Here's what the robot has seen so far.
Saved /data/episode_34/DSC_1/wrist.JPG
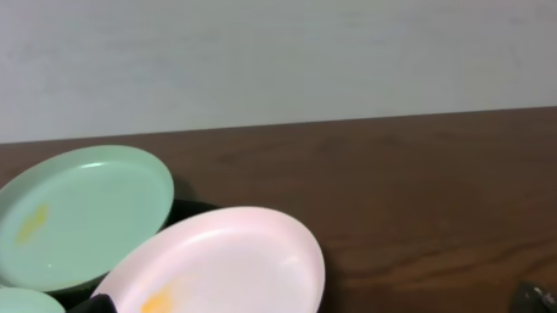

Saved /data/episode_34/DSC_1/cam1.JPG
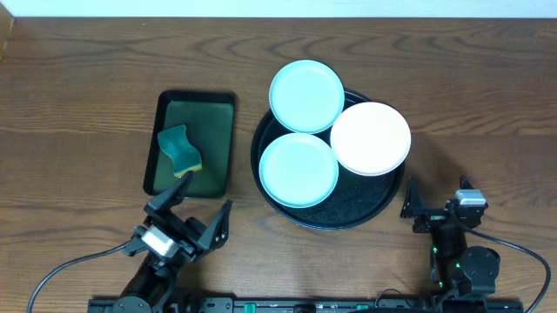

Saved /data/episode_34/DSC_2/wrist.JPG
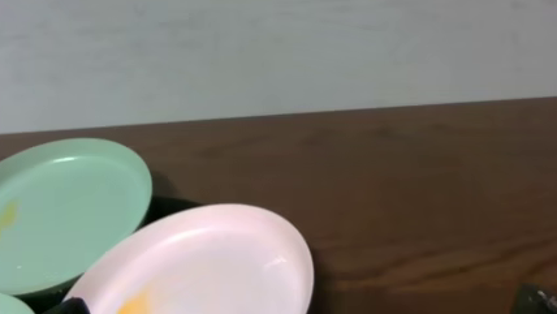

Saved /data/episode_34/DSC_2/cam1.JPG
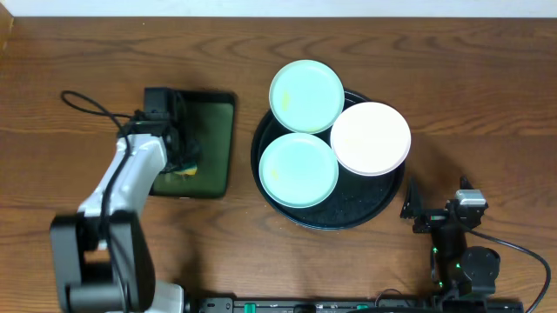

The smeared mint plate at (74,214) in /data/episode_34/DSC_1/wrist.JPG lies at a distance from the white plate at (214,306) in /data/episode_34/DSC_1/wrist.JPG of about 20 centimeters.
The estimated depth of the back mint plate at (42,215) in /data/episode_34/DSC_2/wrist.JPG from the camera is 40 centimeters.
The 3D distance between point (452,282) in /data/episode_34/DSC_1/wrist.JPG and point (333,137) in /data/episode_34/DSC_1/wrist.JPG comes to 30 centimeters.
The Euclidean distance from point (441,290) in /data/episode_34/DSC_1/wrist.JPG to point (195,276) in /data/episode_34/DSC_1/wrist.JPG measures 20 centimeters.
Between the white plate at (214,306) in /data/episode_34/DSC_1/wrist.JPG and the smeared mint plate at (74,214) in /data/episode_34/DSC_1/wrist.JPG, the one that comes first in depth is the white plate.
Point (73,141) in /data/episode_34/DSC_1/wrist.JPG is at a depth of 65 centimeters.
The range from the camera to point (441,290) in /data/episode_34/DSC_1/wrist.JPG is 30 centimeters.
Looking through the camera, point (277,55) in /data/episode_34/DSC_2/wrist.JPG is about 57 centimeters away.
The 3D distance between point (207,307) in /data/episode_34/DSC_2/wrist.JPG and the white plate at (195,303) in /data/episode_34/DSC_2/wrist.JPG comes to 1 centimeter.
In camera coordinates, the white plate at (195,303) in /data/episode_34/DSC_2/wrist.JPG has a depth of 30 centimeters.
